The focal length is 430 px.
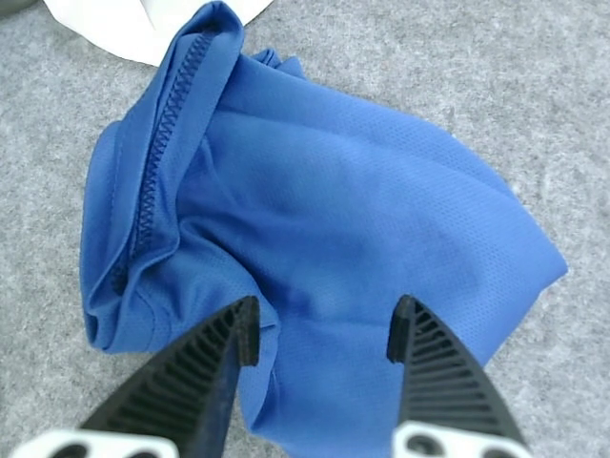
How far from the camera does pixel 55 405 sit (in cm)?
19.4

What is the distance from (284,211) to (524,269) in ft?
0.300

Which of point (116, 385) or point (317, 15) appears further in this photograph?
point (317, 15)

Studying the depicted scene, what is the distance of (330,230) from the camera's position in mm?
170

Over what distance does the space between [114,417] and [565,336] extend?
18.1cm

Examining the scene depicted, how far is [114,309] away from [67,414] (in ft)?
0.255

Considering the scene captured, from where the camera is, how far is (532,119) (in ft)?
0.686

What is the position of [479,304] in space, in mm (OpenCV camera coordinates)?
(64, 29, 154)

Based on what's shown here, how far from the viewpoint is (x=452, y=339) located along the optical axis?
0.102m

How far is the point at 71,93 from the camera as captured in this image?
23.4 cm

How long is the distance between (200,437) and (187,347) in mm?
24

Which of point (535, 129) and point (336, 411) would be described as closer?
point (336, 411)

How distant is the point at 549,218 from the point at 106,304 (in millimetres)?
189

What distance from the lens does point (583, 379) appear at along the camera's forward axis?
180 millimetres

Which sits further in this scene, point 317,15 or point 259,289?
point 317,15

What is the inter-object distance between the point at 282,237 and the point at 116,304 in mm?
66

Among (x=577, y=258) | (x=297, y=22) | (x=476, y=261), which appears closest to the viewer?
(x=476, y=261)

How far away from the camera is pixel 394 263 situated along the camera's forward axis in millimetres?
162

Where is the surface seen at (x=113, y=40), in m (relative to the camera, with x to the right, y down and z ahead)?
(-0.097, -0.096, 0.228)

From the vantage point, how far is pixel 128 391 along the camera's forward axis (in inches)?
3.38

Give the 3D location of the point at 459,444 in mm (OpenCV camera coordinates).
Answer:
(27, 37, 74)

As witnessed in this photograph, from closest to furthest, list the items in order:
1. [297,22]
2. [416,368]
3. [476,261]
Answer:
1. [416,368]
2. [476,261]
3. [297,22]

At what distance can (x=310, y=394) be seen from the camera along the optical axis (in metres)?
0.164
